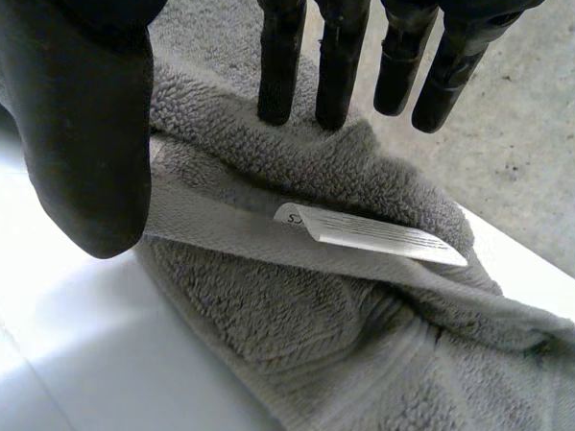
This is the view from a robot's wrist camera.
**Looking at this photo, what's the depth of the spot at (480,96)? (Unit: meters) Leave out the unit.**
0.510

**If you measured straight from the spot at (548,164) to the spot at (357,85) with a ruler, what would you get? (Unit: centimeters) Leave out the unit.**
28.2

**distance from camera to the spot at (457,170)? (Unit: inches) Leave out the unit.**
21.2

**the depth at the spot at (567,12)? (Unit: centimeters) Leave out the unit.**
45.2

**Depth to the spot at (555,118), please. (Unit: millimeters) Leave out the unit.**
473

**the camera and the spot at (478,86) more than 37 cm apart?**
yes

